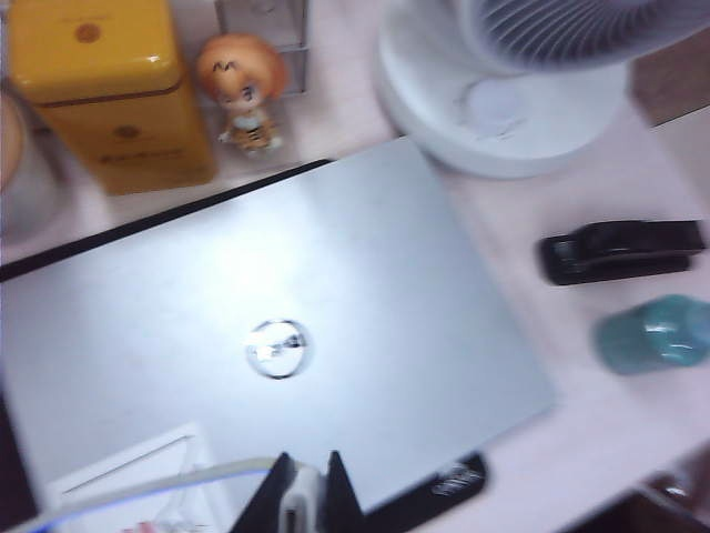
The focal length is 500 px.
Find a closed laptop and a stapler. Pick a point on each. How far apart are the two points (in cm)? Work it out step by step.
Closed laptop: pixel (266, 332), depth ≈ 34.3 cm
Stapler: pixel (621, 249), depth ≈ 37.5 cm
Offset in the image plane ≈ 26.3 cm
Depth offset = 37.5 − 34.3 = 3.2 cm
Total distance = √(offset in the image plane² + depth offset²) = √(26.3² + 3.2²) = 26.5 cm
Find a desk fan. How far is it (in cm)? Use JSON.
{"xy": [521, 66], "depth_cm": 32.3}
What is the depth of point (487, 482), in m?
0.346
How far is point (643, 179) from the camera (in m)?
0.446
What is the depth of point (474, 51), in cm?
30.5
